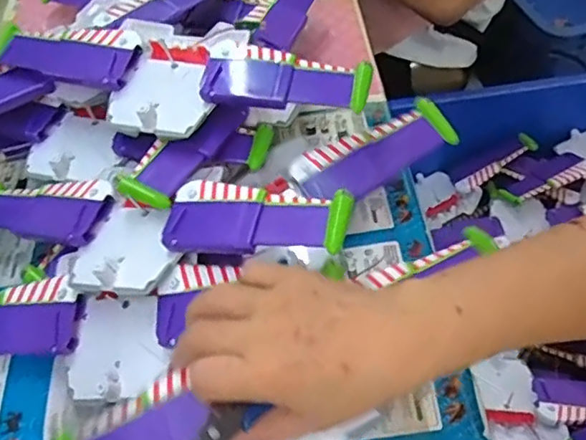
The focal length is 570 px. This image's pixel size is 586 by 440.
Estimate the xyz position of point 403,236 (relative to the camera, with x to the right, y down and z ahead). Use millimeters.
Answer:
(82, 12, 419)

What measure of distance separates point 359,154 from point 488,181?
0.43 m

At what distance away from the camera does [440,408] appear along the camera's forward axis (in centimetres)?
35.3

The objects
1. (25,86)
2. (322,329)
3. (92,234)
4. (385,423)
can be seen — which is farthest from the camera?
(25,86)

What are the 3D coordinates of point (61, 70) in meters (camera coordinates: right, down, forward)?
(-0.173, -0.111, 0.423)

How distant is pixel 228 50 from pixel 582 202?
0.55 meters

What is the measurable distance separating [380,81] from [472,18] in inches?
13.01

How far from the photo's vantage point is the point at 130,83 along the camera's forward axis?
42.5 centimetres

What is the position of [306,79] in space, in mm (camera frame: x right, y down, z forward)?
(9, -100, 403)

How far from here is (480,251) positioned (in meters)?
0.37

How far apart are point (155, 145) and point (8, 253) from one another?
0.520 ft

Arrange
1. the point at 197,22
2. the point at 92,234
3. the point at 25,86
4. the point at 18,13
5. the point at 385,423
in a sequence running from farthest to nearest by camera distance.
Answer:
the point at 18,13 > the point at 197,22 > the point at 25,86 > the point at 92,234 > the point at 385,423

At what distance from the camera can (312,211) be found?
344 mm

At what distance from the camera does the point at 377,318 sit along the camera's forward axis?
29.9 cm

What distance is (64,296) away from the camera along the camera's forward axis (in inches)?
14.94

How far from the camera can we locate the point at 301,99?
0.40 m

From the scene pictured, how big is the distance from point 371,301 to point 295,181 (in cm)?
14.3

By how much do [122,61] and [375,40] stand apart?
16.79 inches

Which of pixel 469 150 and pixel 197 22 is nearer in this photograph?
pixel 197 22

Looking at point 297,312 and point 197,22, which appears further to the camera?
point 197,22

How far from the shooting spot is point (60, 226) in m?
0.40

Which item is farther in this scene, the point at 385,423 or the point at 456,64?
the point at 456,64

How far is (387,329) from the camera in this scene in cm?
29.5
